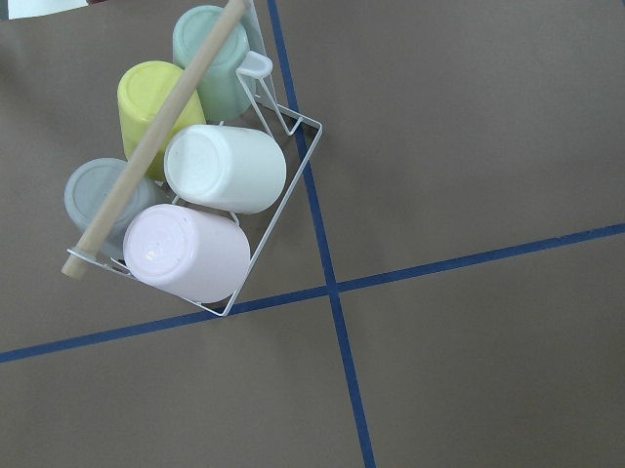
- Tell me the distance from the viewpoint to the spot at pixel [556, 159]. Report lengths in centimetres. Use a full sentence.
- In this image, the depth of the spot at pixel [556, 159] is roughly 47.8 cm.
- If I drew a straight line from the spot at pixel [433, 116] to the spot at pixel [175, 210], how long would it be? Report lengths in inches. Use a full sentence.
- The straight-line distance between the spot at pixel [433, 116] and the spot at pixel [175, 210] is 12.3 in.
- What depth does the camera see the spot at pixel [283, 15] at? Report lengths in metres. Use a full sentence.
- In camera coordinates, the spot at pixel [283, 15] has a depth of 0.531 m.
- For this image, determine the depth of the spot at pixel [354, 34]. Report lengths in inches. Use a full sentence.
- Along the camera's viewing axis, the spot at pixel [354, 34] is 20.5 in out.
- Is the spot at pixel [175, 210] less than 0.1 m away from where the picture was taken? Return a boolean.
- false
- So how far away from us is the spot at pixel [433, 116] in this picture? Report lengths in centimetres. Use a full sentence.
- The spot at pixel [433, 116] sits 49.5 cm from the camera.
